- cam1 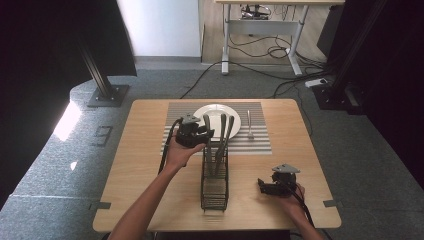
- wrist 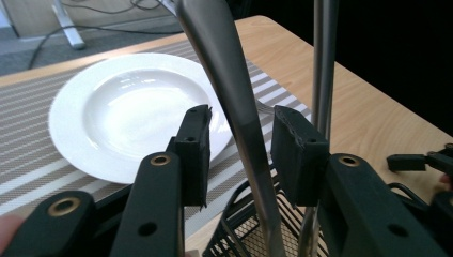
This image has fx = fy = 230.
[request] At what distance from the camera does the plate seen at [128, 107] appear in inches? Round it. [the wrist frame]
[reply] ~12 in
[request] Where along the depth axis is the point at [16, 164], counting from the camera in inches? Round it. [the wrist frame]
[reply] ~10 in
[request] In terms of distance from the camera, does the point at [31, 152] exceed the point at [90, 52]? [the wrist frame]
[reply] no
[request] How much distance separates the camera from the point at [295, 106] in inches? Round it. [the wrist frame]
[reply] ~15 in
